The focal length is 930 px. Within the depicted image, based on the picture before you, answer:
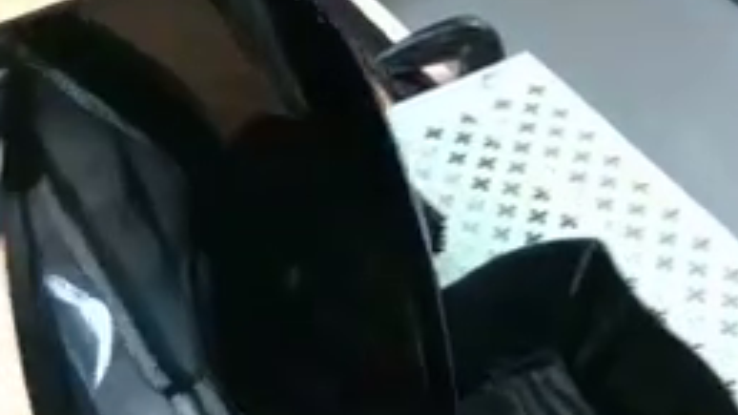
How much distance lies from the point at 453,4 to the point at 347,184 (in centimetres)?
210.5

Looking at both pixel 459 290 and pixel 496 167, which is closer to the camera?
pixel 459 290

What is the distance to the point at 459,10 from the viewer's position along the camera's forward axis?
84.64 inches

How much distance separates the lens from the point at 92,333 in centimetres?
14.9

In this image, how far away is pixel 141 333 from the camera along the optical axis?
0.487 ft

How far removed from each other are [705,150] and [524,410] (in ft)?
5.46

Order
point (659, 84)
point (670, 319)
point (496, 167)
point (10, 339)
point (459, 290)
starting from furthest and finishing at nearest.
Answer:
1. point (659, 84)
2. point (10, 339)
3. point (496, 167)
4. point (670, 319)
5. point (459, 290)

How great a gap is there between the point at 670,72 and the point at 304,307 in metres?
1.96

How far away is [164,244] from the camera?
147 mm

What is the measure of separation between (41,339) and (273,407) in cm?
4.2

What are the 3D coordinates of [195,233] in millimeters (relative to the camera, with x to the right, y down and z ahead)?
(-27, 4, 145)

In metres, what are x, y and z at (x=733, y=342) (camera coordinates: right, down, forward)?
(0.116, 0.043, 0.291)

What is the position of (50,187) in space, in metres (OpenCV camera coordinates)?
(-0.051, -0.003, 0.151)

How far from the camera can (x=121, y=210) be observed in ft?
0.49

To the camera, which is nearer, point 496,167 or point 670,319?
point 670,319

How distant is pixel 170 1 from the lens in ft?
0.45

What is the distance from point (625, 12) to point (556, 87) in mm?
1842

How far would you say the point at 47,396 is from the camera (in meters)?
0.15

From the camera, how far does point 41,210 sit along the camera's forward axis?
15.1 cm

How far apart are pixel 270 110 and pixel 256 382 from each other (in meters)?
0.04

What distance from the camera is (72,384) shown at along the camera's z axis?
148 millimetres

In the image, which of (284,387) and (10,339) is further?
(10,339)

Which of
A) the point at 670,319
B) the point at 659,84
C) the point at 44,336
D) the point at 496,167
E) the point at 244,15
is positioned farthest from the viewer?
the point at 659,84
